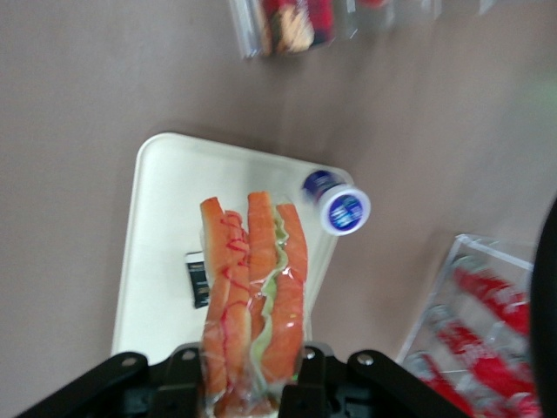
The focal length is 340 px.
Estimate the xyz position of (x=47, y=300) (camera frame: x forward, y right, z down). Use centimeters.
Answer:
(40.7, -28.8, 11.2)

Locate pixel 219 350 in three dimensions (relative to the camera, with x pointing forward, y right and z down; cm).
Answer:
(11.6, -2.2, 4.9)

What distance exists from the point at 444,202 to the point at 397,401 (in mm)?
472

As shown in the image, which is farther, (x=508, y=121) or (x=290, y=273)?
(x=508, y=121)

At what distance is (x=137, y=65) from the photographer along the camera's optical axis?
1.095 ft

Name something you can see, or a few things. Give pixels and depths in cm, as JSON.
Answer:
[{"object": "tray", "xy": [166, 226], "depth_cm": 40.5}, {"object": "sandwich", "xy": [253, 296], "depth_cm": 13.3}]

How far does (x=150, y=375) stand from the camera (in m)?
0.104

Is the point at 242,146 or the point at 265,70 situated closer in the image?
the point at 265,70

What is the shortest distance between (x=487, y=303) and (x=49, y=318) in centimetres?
61.7

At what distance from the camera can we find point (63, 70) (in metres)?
0.320

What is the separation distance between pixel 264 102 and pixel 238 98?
0.029 metres

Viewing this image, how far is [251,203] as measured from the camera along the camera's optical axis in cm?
18.0

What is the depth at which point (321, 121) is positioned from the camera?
15.92 inches

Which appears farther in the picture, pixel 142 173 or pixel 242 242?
pixel 142 173

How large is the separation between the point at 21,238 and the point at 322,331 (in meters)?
0.430

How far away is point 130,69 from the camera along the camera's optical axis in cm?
33.3

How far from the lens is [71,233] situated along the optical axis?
0.383 metres

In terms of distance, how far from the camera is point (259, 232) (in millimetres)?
161
